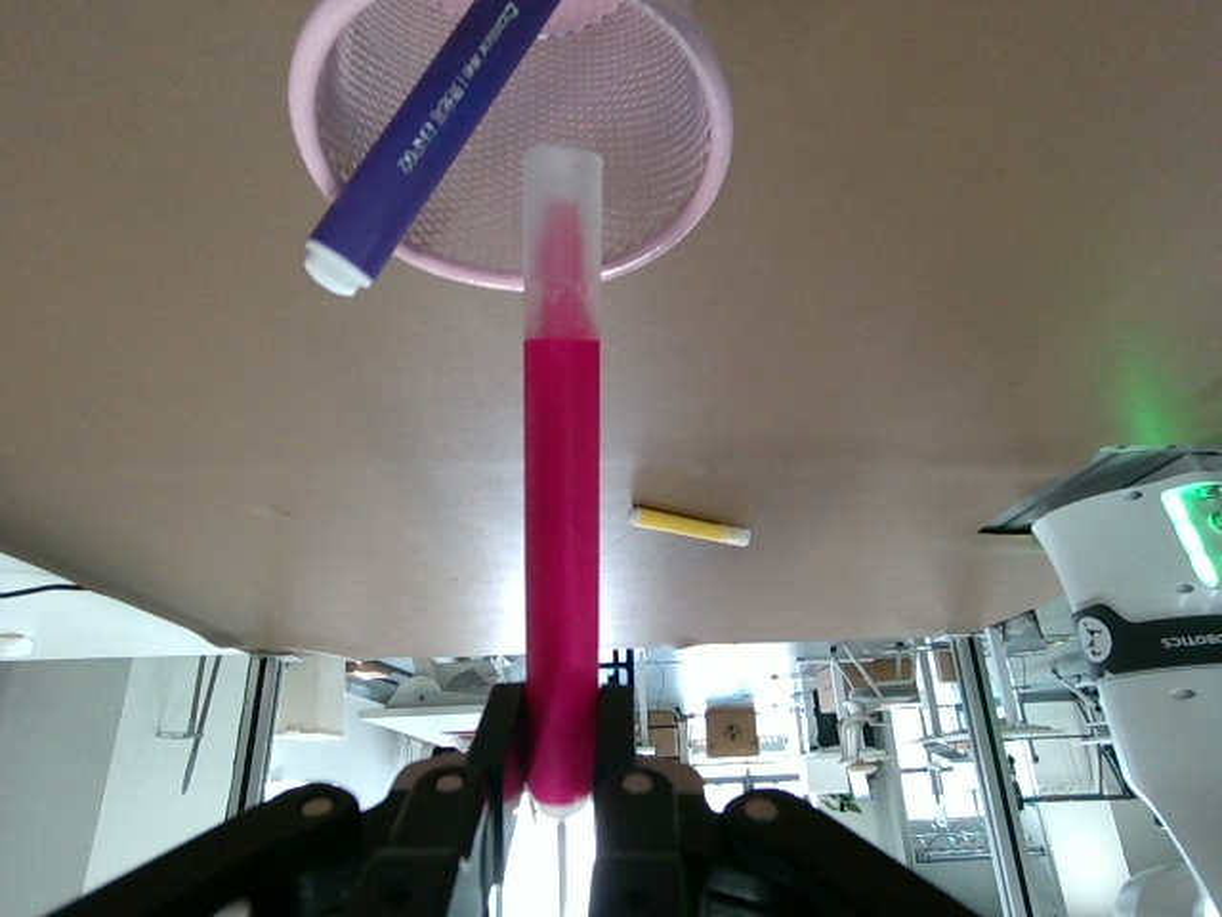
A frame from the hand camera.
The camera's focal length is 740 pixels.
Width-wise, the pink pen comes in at 0.014 metres.
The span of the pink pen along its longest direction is 0.125 metres.
